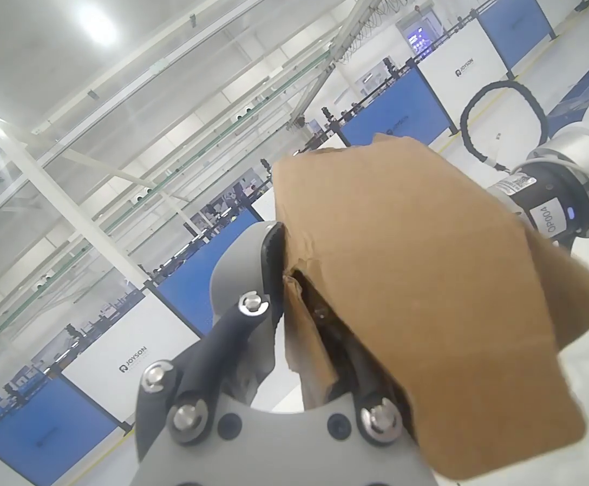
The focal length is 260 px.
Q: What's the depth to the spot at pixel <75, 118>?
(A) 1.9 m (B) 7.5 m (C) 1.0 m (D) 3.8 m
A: (D)
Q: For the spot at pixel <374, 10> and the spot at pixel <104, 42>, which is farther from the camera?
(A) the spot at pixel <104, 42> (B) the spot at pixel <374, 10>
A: (B)
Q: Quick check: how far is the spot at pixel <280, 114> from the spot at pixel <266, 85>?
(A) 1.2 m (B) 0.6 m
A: (B)
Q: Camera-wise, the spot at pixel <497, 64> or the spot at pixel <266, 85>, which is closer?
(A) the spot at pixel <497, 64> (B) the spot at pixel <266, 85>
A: (A)
